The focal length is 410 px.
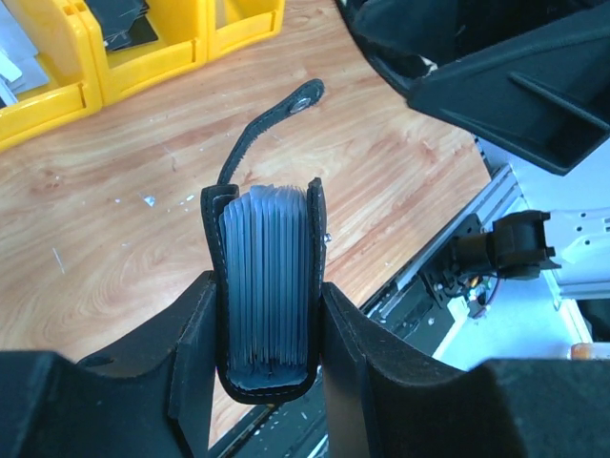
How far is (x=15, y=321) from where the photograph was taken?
0.949 feet

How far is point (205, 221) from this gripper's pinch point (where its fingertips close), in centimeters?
3.6

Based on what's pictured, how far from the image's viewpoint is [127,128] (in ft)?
1.221

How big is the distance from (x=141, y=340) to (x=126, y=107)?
0.348 m

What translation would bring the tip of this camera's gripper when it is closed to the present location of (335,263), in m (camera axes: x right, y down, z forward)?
(0.048, 0.023, 0.359)

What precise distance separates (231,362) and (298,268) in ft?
0.116

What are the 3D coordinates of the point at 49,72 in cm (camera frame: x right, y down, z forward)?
(-21.7, -13.2, 33.2)

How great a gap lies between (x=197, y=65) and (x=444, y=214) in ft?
1.491

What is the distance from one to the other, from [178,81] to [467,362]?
565 millimetres

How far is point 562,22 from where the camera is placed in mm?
144

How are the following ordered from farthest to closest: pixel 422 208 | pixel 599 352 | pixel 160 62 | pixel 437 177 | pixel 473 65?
pixel 599 352 > pixel 437 177 > pixel 422 208 > pixel 160 62 > pixel 473 65

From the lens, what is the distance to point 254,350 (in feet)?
0.411

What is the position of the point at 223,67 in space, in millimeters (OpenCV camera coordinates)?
(-92, -181, 456)

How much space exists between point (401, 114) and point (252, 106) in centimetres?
28.4

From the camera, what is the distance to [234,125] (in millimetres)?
451

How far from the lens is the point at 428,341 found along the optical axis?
0.585 meters

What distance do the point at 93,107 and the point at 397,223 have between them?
421mm

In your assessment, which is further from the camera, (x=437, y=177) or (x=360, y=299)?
(x=437, y=177)

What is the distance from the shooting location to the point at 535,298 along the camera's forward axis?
83.0 centimetres

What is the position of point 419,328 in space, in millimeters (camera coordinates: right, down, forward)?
(158, 138, 579)

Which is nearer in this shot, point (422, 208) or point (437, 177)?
point (422, 208)

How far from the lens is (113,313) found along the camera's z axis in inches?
13.17

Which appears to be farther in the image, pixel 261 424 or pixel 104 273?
pixel 261 424

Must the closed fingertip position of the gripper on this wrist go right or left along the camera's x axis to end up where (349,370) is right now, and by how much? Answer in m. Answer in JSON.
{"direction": "right", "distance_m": 0.021}

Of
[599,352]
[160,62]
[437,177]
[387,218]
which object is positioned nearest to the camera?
[160,62]

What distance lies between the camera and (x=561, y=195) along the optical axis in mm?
847

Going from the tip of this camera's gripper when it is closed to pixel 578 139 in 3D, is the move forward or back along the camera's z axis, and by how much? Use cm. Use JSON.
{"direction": "forward", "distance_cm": 2.4}
